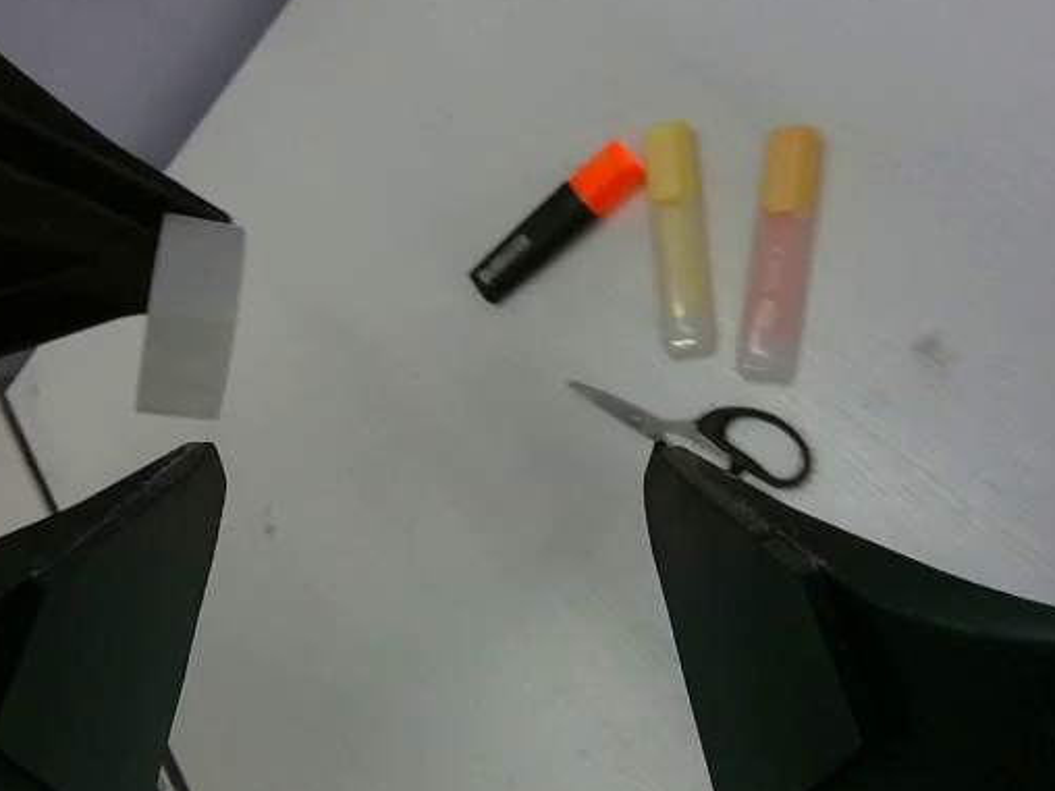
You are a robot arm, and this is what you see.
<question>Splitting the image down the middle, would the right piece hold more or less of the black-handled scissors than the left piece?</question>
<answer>More.</answer>
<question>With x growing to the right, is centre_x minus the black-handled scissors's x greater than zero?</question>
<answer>No.</answer>
